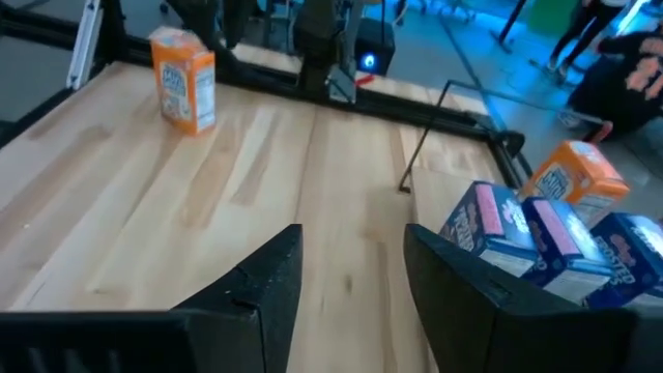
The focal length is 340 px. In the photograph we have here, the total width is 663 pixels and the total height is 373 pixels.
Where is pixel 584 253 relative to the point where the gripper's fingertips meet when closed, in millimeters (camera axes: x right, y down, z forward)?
(175, 32, 134)

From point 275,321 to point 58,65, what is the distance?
71.4 cm

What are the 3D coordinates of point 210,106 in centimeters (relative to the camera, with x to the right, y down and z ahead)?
(-17.9, -11.8, 50.5)

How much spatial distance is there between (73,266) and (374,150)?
1.425 ft

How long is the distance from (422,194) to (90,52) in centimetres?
58.2

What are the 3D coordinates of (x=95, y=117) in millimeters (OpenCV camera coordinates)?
(-347, -99, 494)

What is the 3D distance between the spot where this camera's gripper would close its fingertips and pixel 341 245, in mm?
313

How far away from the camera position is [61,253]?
337 mm

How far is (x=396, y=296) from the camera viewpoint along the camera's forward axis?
1.248 feet

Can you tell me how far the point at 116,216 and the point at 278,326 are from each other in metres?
0.385

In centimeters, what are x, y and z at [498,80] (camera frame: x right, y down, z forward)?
(156.0, -96.6, 310.3)

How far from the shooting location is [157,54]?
1.482 ft

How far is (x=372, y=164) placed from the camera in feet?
1.798

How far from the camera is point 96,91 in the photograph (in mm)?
540

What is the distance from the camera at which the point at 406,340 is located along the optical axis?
1.134 feet

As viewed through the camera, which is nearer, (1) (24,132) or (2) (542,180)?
(2) (542,180)

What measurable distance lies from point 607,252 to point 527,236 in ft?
0.373

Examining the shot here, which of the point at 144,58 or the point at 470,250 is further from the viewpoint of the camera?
the point at 144,58

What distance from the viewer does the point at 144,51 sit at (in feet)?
2.071

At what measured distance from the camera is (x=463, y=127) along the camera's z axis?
2.168 ft

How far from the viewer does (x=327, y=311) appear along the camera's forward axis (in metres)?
0.352

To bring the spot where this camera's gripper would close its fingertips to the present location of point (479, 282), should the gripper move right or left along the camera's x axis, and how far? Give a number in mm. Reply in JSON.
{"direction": "right", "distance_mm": 20}

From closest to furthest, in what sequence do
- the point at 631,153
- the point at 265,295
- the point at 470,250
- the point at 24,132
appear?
the point at 265,295, the point at 470,250, the point at 24,132, the point at 631,153

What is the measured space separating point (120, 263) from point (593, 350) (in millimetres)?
394

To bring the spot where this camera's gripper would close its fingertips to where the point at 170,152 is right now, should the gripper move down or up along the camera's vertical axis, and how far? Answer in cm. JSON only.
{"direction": "up", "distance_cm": 6.3}

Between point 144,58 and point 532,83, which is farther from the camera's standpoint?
point 532,83

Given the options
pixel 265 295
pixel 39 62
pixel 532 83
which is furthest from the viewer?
pixel 532 83
